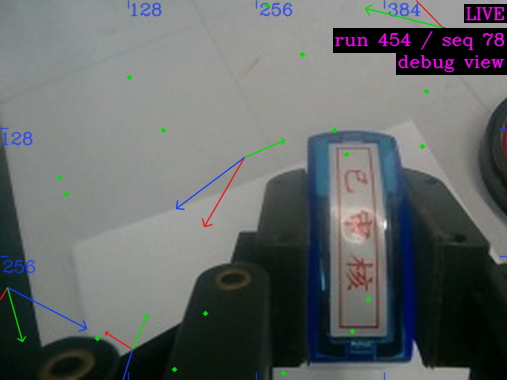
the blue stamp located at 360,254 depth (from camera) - 0.082 meters
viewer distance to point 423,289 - 0.077 meters
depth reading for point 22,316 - 0.191 meters
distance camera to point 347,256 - 0.082 meters
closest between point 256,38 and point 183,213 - point 183,213
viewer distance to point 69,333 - 0.175 meters
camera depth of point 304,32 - 0.221 meters
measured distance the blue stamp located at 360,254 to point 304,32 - 0.166 meters
